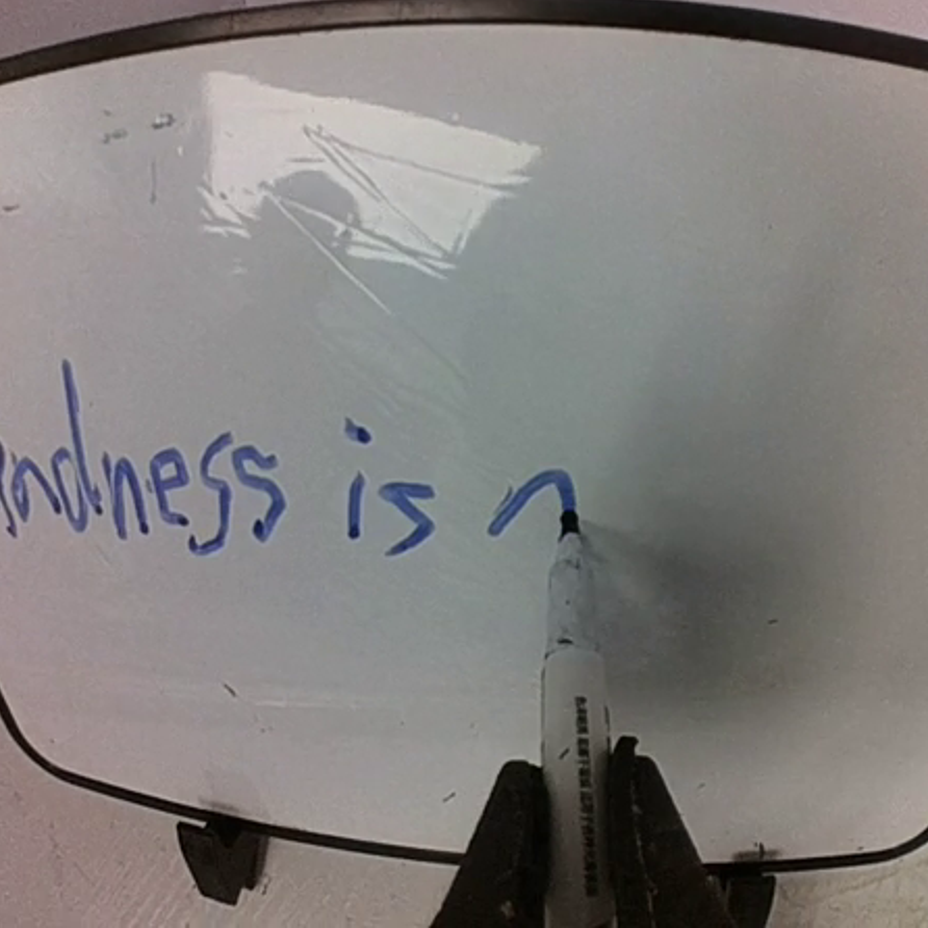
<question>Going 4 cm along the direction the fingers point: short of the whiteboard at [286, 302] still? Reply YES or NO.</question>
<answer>YES</answer>
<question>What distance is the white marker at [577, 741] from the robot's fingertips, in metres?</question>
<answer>0.011</answer>
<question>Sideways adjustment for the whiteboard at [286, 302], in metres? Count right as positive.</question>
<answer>-0.053</answer>
